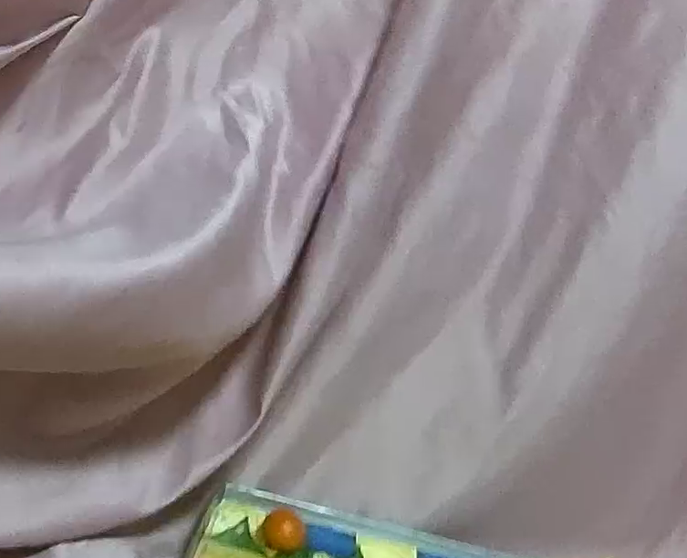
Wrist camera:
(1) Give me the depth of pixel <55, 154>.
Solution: 42.7 centimeters
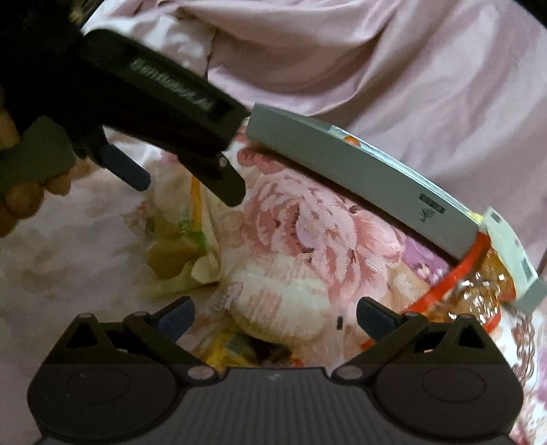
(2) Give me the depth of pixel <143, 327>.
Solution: 7.4 centimeters
